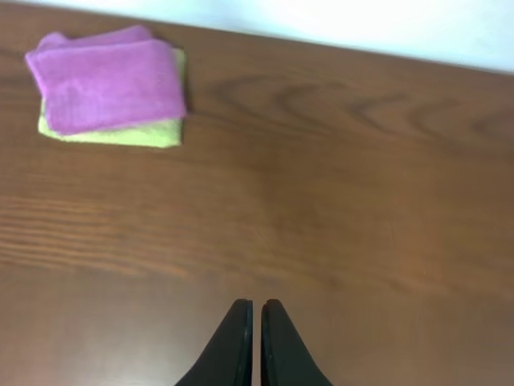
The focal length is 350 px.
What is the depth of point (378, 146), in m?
0.50
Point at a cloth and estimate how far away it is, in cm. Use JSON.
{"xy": [106, 75], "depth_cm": 39.7}
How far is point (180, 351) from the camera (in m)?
0.39
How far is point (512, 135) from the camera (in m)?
0.53
